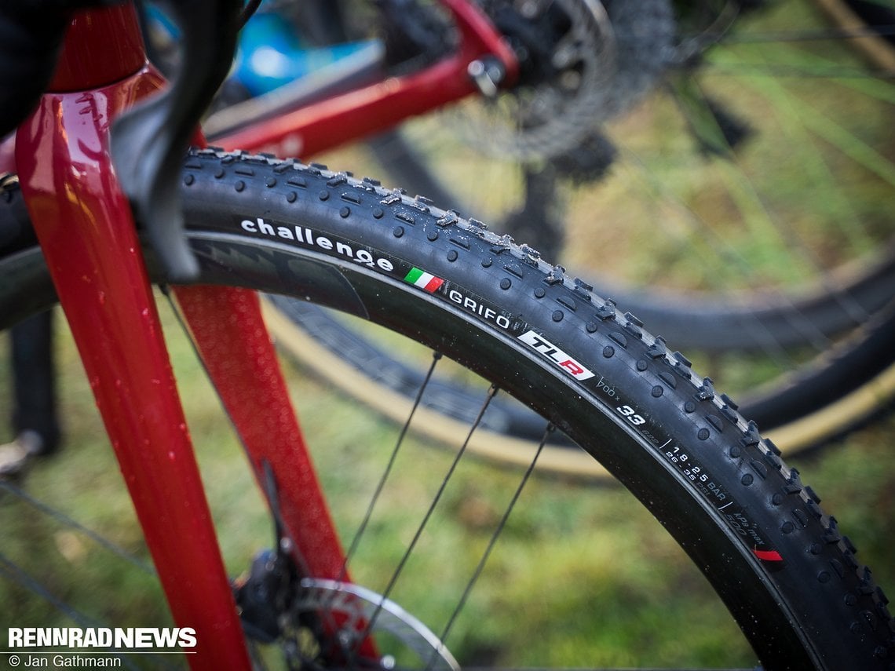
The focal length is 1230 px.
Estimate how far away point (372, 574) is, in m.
1.222
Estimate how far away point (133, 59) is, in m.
0.746
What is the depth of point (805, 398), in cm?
118.9
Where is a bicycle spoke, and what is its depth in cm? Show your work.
Pixel: (429, 513)
Edge pixels: (360, 640), (494, 387)
Span in pixels = √((494 − 360)² + (640 − 387)²) = 286 px
True span ≈ 20.0 cm
Depth = focal length × true span ÷ span in pixels = 1230 × 20.0 ÷ 286 = 86.0 cm
